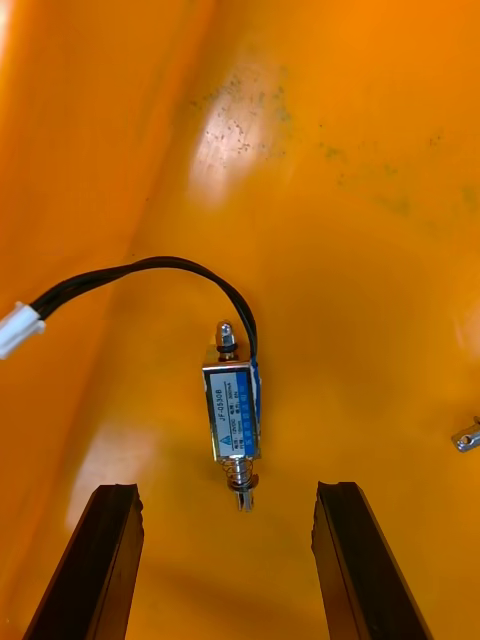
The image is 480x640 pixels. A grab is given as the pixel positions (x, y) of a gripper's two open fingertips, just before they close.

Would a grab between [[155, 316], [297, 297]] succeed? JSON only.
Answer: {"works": false, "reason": "misses"}

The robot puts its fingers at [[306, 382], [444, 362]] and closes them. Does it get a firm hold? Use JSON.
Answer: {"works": false, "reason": "misses"}

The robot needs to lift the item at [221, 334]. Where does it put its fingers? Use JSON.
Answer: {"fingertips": [[178, 417], [295, 412]]}

